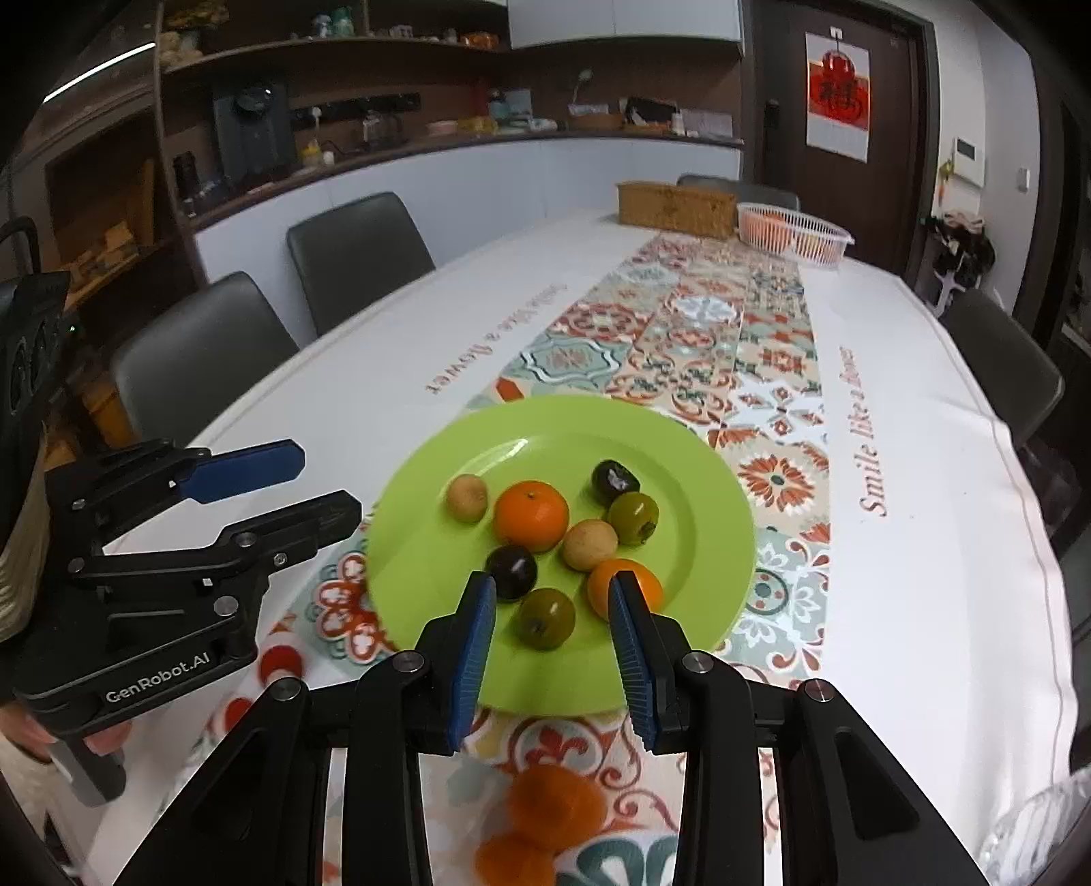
The depth of the green plate at (423,566) is 22.2 centimeters.
The olive-green fruit at (544,617) is roughly 2.7 centimeters across.
The range from the camera to the tan round fruit at (468,498) is 23.9 centimeters.
